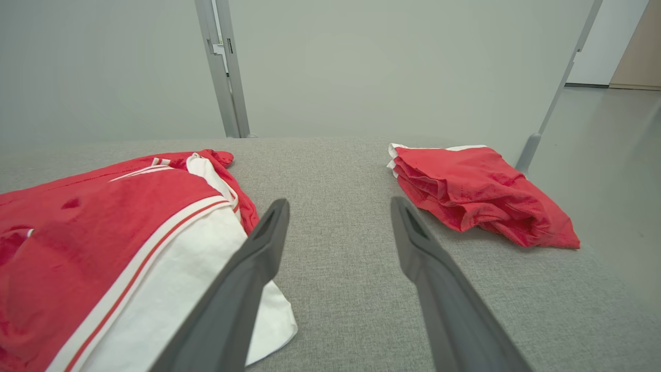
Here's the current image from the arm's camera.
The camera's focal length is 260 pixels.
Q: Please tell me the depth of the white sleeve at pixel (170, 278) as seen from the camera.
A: 18.1 centimetres or so.
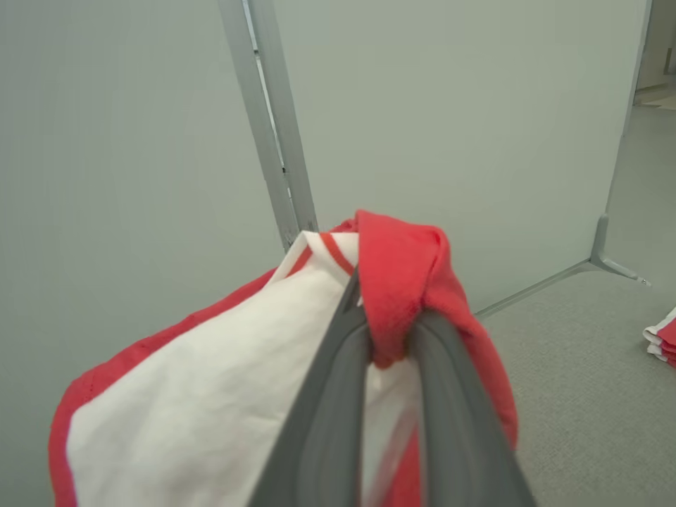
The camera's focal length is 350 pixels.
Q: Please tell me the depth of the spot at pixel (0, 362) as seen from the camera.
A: 55.5 centimetres or so.
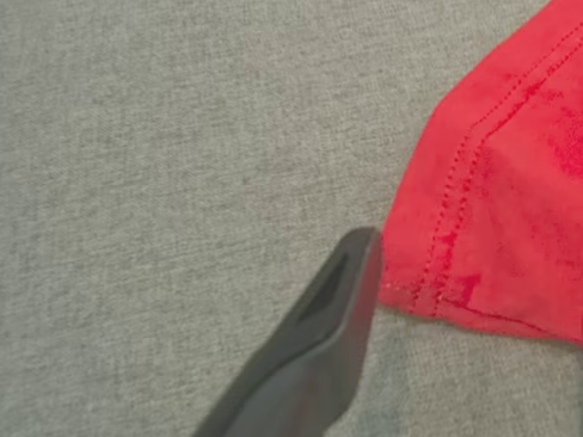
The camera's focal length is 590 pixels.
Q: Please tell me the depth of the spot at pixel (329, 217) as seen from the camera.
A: 16.3 centimetres or so.
